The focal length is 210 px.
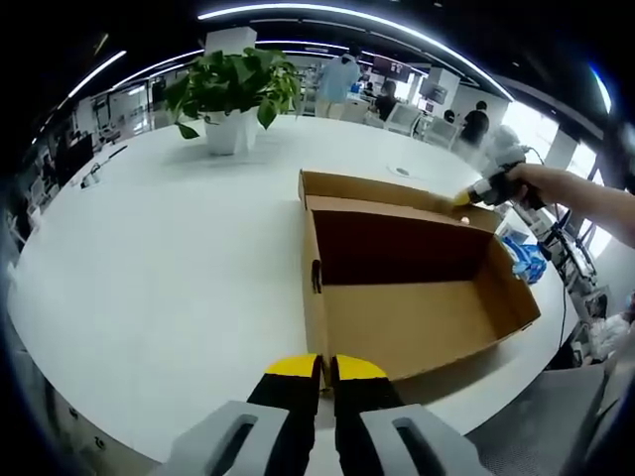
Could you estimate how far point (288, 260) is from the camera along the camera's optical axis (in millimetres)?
265

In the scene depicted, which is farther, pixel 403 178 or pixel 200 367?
pixel 403 178

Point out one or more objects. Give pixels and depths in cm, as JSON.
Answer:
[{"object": "potted plant", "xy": [233, 99], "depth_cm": 30.7}, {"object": "open brown shoe box", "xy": [417, 318], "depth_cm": 23.2}, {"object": "round white table", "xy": [149, 268], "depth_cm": 21.2}]

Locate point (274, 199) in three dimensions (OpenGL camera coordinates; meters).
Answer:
(-0.092, 0.103, -0.346)

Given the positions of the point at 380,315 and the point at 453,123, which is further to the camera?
the point at 453,123

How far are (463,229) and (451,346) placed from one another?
148 mm

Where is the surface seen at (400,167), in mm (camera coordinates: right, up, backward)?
(222, 281, -566)

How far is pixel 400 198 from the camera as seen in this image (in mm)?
357

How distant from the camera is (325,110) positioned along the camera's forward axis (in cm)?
221.7

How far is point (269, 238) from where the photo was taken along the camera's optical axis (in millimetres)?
284

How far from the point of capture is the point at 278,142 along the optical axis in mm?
543

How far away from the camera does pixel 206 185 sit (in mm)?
349

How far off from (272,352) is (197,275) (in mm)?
135

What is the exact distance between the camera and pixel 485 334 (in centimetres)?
22.5

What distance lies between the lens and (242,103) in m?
0.332

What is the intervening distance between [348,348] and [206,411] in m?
0.156

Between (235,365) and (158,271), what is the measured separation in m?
0.170

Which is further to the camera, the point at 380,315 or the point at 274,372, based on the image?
the point at 380,315
